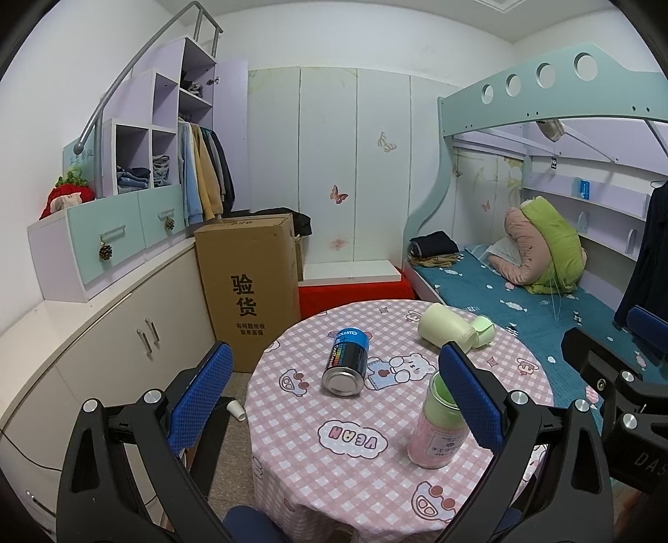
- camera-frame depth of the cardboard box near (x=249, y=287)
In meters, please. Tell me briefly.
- Roughly 1.2 metres from the viewpoint.
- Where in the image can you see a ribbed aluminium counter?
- I don't see a ribbed aluminium counter.
